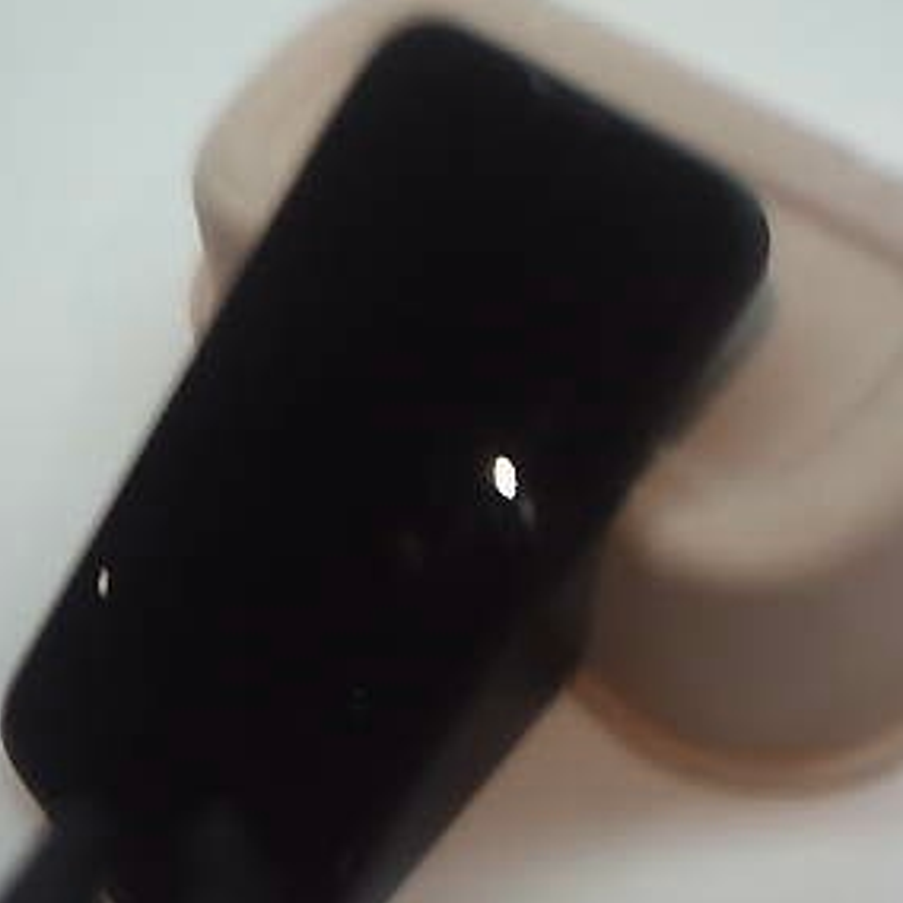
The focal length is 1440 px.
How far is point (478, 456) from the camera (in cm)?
22.5
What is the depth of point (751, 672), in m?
0.226
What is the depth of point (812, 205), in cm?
23.9
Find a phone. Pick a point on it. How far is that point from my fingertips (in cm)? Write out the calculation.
Where the fingertips would meet: at (153, 860), depth ≈ 9.6 cm
Phone: at (322, 605), depth ≈ 23.8 cm
Ahead = object depth - fingertip depth = 23.8 - 9.6 = 14.2 cm
Right of the fingertips ≈ 1.5 cm
Down from the fingertips ≈ 1.4 cm
Distance = √(ahead² + right² + down²) = √(14.2² + 1.5² + 1.4²) = 14.3 cm
